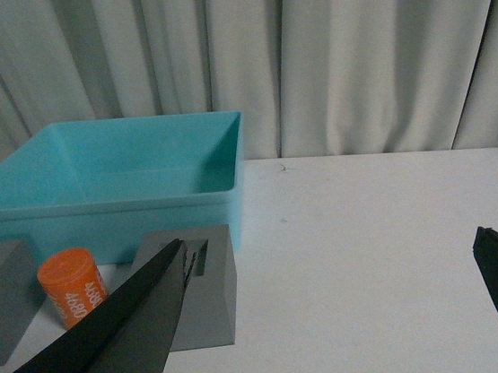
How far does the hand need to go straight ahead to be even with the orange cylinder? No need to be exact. 15cm
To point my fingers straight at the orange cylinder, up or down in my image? Down
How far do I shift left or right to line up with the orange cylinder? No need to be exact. Left: 21cm
